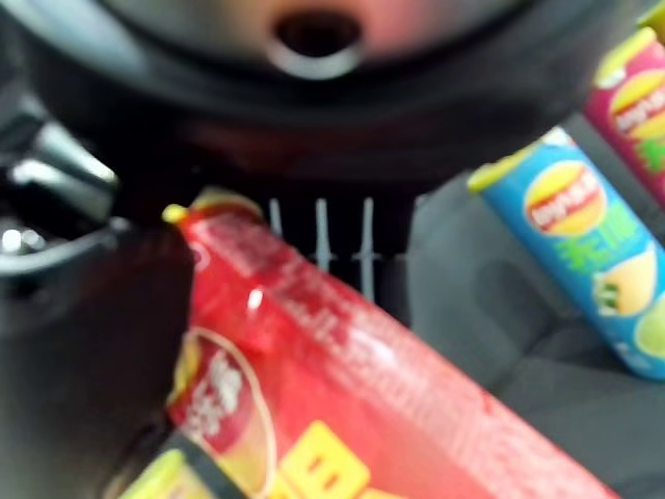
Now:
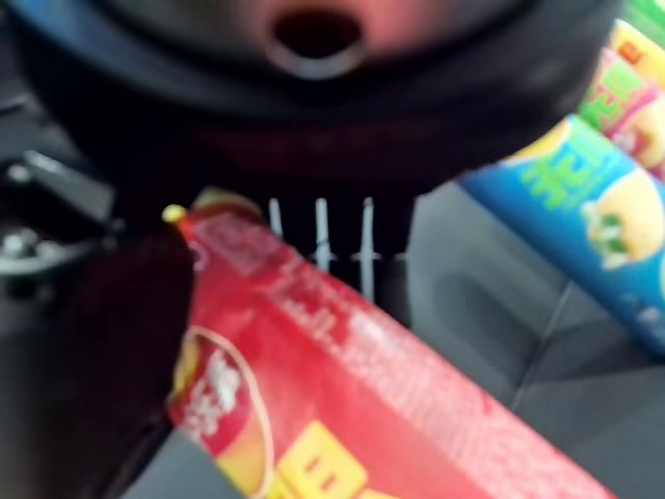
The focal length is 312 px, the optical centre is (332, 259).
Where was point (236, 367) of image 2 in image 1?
moved
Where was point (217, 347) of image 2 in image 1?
moved
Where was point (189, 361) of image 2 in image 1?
moved
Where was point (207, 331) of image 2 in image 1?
moved
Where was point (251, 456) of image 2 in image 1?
moved
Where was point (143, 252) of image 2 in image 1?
on the gripper
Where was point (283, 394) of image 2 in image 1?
moved
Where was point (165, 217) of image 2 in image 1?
on the gripper
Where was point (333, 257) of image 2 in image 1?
on the gripper
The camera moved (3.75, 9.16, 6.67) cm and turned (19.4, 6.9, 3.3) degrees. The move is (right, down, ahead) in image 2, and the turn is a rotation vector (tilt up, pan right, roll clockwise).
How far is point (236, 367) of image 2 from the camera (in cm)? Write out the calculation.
Same point in image 1: it moved, so can't triangulate
Estimated depth: about 8.2 cm
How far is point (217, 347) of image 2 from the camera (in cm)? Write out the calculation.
Same point in image 1: it moved, so can't triangulate
Estimated depth: about 8.3 cm
